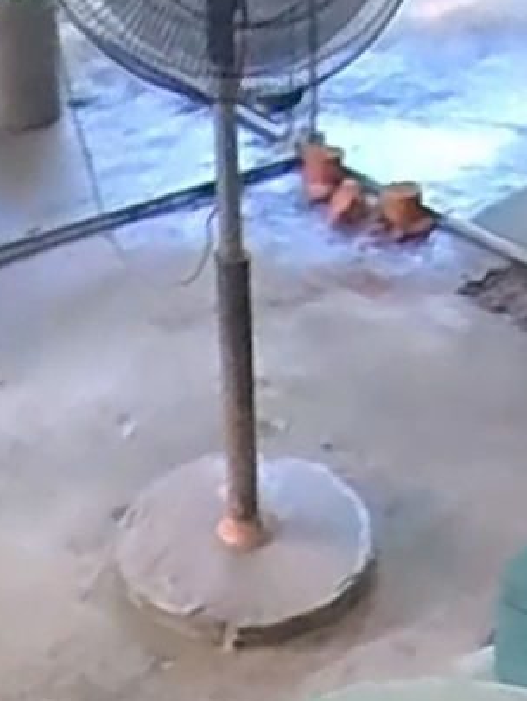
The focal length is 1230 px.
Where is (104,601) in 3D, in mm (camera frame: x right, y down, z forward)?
(-267, 422, 2071)

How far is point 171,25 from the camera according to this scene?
4.857 feet

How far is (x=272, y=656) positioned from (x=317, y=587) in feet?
0.53

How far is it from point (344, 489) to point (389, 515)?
91 millimetres

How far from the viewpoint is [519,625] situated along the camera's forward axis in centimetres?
111.3

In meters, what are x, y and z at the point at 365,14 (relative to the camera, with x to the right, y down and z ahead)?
(0.133, -0.437, 1.607)

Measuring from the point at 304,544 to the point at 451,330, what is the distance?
76.4cm

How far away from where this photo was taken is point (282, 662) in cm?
190.8

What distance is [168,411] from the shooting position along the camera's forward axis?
95.86 inches

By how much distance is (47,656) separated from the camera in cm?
188.6

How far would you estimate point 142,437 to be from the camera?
7.797 ft

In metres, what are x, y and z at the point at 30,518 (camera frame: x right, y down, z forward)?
(-0.403, 0.291, 2.134)

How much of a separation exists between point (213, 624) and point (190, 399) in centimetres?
63.6

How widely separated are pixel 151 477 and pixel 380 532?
0.44 m

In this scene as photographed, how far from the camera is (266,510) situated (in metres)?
2.09

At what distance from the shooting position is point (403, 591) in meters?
2.12

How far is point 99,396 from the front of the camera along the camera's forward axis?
8.081 feet

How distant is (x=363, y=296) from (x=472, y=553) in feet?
2.65
